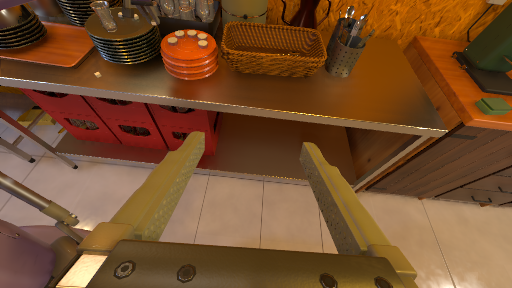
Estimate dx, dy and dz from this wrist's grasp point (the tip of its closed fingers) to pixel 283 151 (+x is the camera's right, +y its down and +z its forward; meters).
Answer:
(0.197, 0.051, 1.250)

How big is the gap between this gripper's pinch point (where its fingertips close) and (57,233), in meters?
0.570

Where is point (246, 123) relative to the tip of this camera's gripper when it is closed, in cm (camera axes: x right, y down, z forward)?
(-7.0, -15.8, 136.1)

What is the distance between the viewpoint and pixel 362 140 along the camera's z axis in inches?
59.45

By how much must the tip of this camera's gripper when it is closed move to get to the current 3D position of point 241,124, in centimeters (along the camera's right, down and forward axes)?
(-10.8, -15.0, 135.1)

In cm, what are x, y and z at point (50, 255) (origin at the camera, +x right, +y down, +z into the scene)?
(-24.9, 13.5, 24.3)

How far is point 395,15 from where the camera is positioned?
40.97 inches

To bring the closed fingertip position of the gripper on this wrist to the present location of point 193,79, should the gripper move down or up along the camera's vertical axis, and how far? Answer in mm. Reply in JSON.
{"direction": "up", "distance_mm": 259}

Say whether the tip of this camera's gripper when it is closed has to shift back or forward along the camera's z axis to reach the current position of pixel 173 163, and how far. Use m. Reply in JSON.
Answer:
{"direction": "back", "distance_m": 0.054}

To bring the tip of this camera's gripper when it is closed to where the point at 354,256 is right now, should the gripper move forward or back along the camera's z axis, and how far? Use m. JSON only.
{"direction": "back", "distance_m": 0.108}

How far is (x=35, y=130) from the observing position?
1.583 m

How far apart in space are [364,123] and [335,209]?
782 mm

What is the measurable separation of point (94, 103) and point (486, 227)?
2.679 metres

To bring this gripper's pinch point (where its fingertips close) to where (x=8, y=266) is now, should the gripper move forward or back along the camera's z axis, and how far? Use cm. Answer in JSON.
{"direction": "forward", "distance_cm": 3.5}

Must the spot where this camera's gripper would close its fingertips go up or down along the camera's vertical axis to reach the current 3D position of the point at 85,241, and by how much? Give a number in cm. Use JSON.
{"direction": "down", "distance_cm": 2.9}

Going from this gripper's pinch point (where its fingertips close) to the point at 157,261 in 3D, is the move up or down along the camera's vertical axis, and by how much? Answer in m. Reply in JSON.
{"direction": "down", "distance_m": 0.029}

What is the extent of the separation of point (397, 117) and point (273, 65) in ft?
1.743

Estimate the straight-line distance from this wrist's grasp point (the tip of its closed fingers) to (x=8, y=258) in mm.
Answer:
280

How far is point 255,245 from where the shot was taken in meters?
1.269

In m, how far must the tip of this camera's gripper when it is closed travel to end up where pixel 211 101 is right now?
0.625
